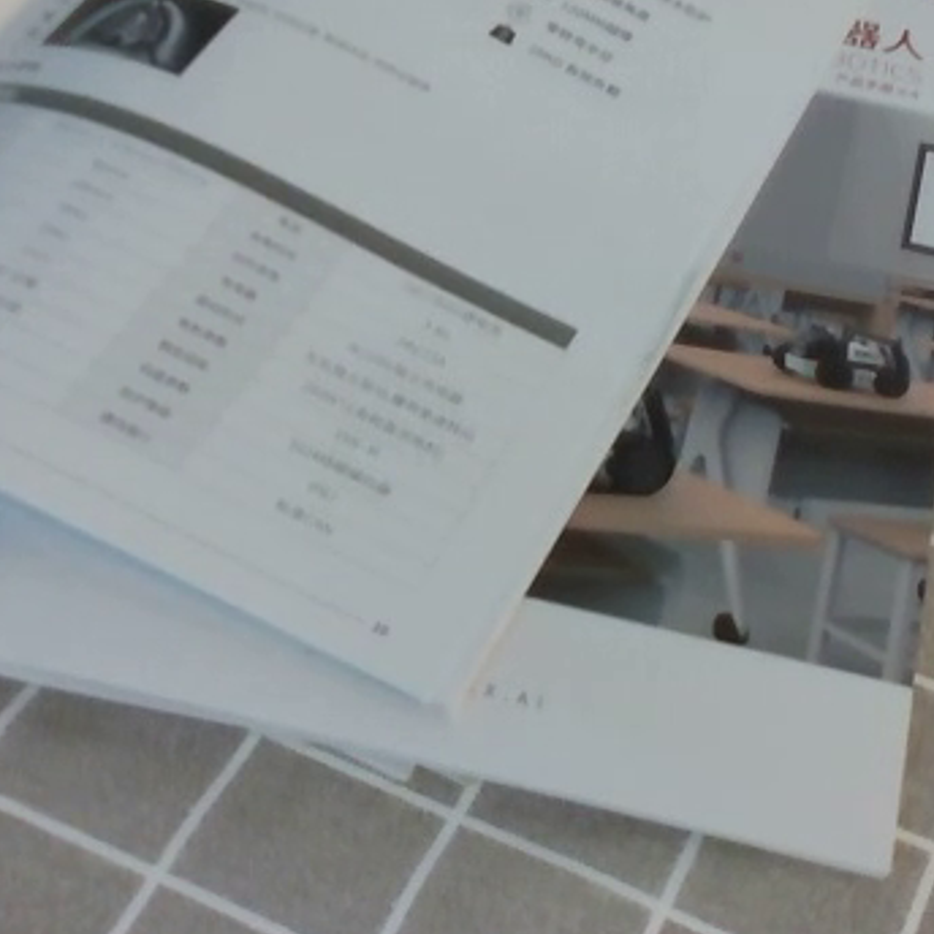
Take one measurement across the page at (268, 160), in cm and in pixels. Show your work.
Real span: about 19.5 cm
Edges: (21, 23), (648, 371)
Span in pixels = sqrt((648 - 21)^2 + (371 - 23)^2) = 717 px
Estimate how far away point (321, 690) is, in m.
0.353
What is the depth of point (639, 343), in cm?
41.5
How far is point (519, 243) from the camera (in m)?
0.420
